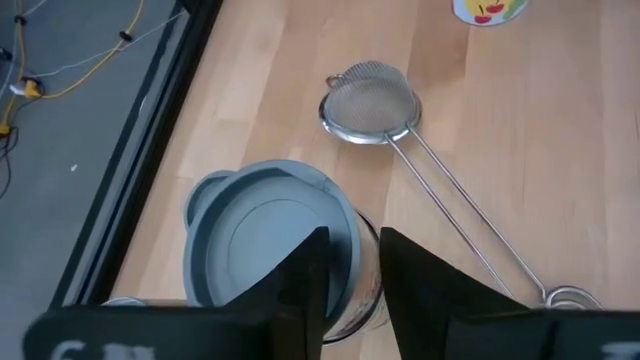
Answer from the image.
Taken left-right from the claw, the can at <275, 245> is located 1.1 inches to the left.
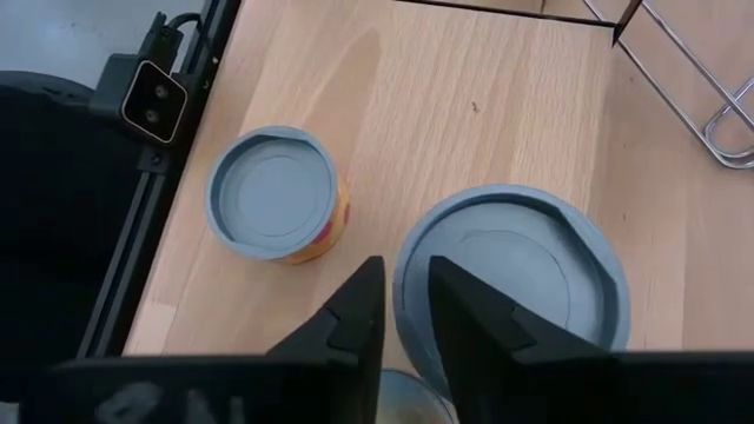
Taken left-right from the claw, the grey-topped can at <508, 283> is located 1.1 inches to the right.
